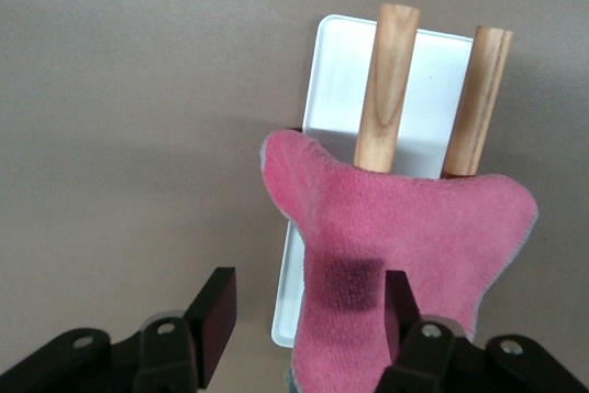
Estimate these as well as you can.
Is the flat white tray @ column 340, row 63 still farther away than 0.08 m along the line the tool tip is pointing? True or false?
true
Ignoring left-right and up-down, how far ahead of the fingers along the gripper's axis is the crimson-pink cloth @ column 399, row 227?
0.006 m
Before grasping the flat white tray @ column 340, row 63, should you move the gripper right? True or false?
true
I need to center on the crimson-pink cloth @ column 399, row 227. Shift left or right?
right
